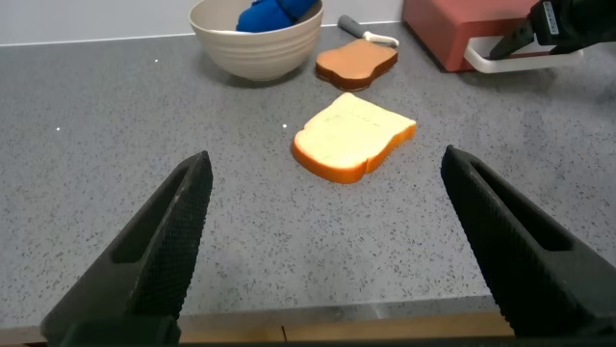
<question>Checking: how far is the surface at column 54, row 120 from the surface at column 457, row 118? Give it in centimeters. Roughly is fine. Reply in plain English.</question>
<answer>Going straight from the surface at column 54, row 120 to the surface at column 457, row 118 covers 56 cm.</answer>
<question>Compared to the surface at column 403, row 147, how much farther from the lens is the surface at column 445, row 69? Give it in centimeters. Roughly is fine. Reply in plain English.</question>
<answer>The distance from the camera to the surface at column 445, row 69 exceeds that to the surface at column 403, row 147 by 12 cm.</answer>
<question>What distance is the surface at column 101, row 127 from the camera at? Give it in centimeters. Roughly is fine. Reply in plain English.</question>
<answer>The camera is separated from the surface at column 101, row 127 by 42 cm.</answer>
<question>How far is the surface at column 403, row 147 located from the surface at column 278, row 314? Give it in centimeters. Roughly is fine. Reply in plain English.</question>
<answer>The Euclidean distance from the surface at column 403, row 147 to the surface at column 278, row 314 measures 24 cm.</answer>
